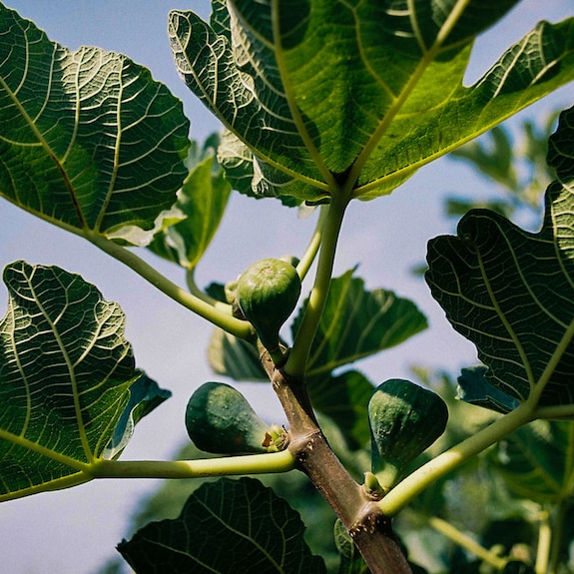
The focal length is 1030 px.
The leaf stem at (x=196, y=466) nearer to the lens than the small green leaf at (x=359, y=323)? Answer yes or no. yes
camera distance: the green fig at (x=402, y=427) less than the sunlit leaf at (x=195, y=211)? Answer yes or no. yes
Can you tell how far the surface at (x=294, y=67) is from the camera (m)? about 0.370 metres
